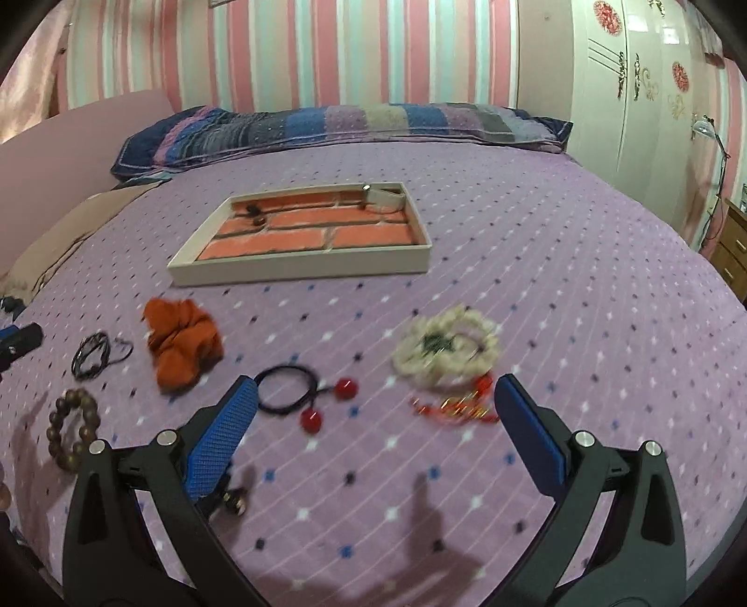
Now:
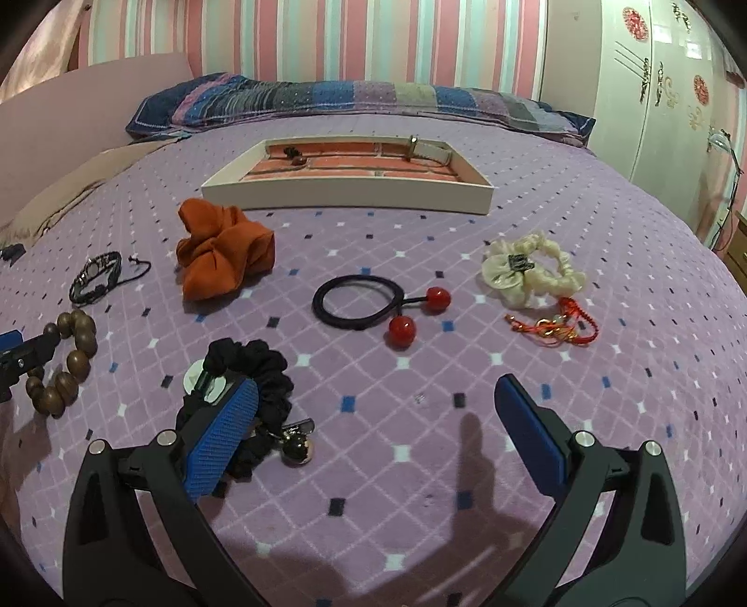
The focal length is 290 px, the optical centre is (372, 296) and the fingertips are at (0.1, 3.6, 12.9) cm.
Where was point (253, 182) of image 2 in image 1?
[210, 264]
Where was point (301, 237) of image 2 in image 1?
[248, 320]
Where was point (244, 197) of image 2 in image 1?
[205, 276]
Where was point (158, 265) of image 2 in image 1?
[138, 346]
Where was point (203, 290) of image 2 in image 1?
[170, 381]
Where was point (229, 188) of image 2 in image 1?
[191, 268]
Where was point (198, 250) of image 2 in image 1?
[163, 344]
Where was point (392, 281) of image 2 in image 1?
[312, 370]
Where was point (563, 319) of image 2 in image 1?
[474, 396]
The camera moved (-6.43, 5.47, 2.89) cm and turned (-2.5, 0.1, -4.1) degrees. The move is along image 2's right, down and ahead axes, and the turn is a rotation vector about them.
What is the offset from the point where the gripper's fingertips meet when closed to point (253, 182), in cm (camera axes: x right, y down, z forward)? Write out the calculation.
Match in image 1: (210, 264)
Lens distortion: too large to triangulate
Estimated depth: about 27.2 cm
Right of the camera: about -12.7 cm
Down from the camera: about -12.1 cm
Offset = (right, down, depth) - fingertips = (-12.7, -12.1, 27.2) - (0.1, 3.6, 12.9) = (-12.8, -15.7, 14.3) cm
Between the fingers? no
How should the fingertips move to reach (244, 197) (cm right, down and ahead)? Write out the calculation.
Match in image 1: (205, 276)
Lens distortion: too large to triangulate
Estimated depth: about 28.2 cm
Right of the camera: about -14.0 cm
Down from the camera: about -10.9 cm
Offset = (right, down, depth) - fingertips = (-14.0, -10.9, 28.2) - (0.1, 3.6, 12.9) = (-14.1, -14.5, 15.3) cm
Between the fingers? no
